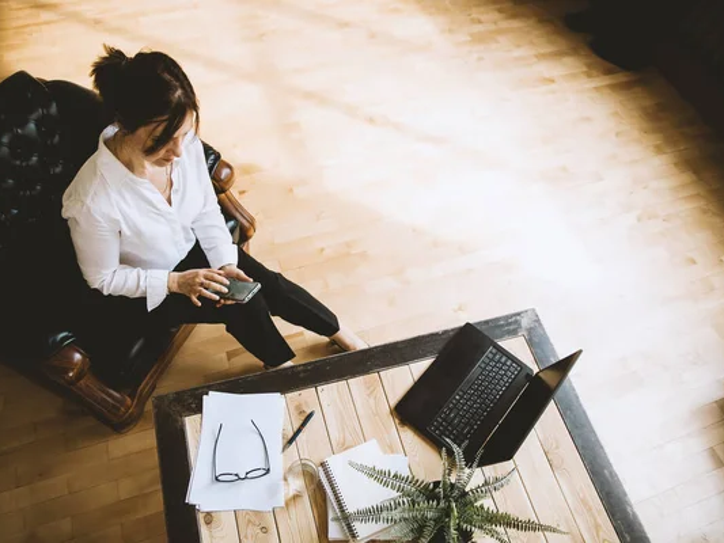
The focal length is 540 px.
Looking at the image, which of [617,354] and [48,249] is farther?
[617,354]

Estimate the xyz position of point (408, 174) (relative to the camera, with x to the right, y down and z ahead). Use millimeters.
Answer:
(224, -474, 2626)

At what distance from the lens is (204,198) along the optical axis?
169cm

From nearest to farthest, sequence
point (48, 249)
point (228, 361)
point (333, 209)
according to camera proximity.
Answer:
1. point (48, 249)
2. point (228, 361)
3. point (333, 209)

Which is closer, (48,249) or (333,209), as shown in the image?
(48,249)

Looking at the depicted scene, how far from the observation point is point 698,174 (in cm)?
280

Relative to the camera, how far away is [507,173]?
2698 millimetres

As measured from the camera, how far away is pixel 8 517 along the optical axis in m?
1.76

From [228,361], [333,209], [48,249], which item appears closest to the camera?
[48,249]

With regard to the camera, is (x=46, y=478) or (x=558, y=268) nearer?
(x=46, y=478)

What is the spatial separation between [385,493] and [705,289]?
196 centimetres

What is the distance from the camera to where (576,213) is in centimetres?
262

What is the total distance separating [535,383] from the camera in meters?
1.35

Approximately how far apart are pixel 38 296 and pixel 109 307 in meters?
0.19

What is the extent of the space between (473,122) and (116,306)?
2.01 metres

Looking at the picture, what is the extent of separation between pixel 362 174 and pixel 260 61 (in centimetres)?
91

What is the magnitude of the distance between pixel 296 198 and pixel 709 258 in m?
1.95

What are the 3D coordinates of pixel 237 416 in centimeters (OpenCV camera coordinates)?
(-32, 37, 136)

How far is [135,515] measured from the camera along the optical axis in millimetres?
1799

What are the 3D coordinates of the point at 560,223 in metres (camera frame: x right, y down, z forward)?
(0.94, -0.23, 2.58)

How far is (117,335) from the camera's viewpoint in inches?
63.1

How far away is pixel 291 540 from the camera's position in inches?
48.5

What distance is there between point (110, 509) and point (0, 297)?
0.83 metres
